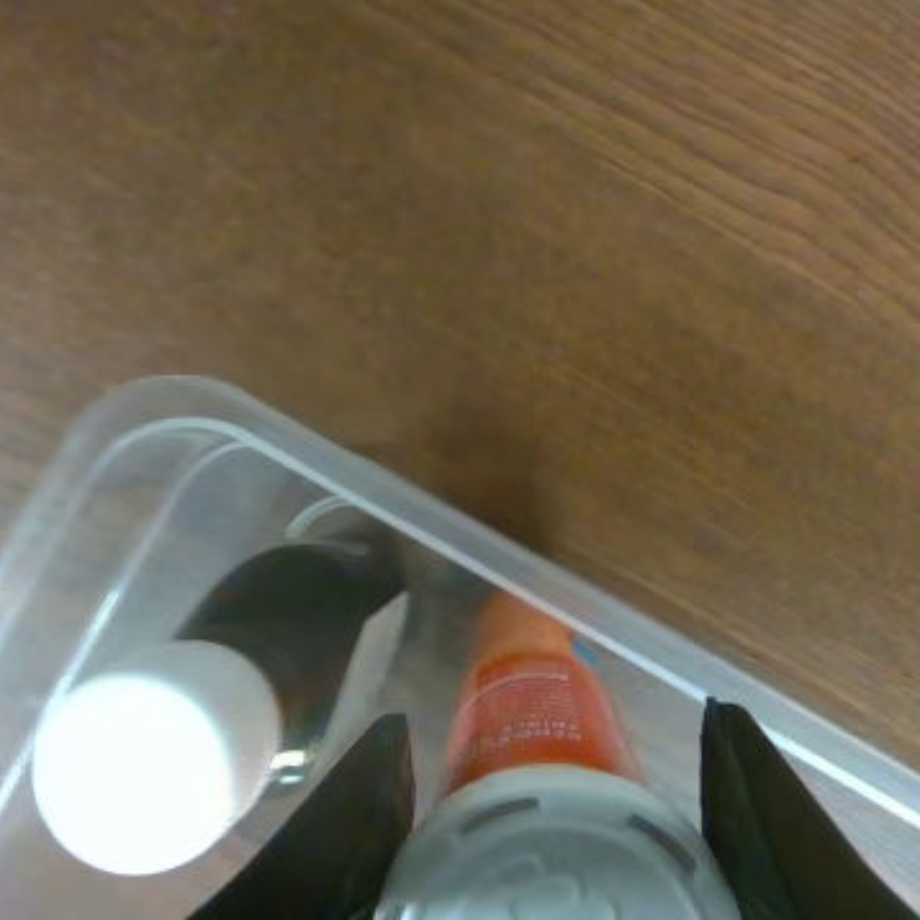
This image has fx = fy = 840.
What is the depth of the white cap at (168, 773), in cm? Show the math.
True size ≈ 2.8 cm
Edges: (109, 671), (210, 844)
Size in pixels = √((210 - 109)² + (844 - 671)²) = 200 px
Depth = focal length · true size / size in pixels = 840 · 2.8 / 200 = 11.8 cm
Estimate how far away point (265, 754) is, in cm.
12.6
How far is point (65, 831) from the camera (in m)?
0.116
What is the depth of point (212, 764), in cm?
11.7
